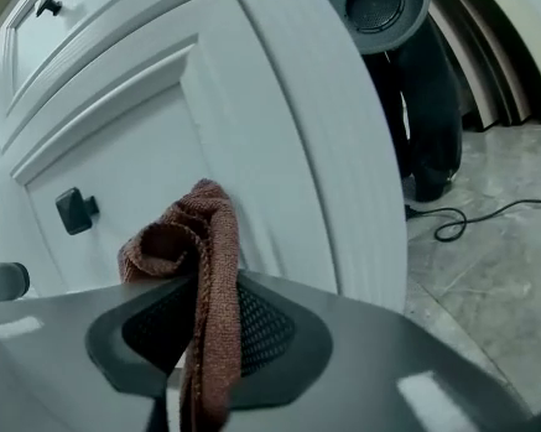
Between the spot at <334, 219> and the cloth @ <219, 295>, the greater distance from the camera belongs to the spot at <334, 219>.
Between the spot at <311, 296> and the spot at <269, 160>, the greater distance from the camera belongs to the spot at <269, 160>.
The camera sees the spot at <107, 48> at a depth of 6.2 cm.
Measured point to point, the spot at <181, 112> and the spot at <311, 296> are 10.9 cm apart.
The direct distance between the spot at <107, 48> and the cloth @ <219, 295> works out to 16.7 cm.
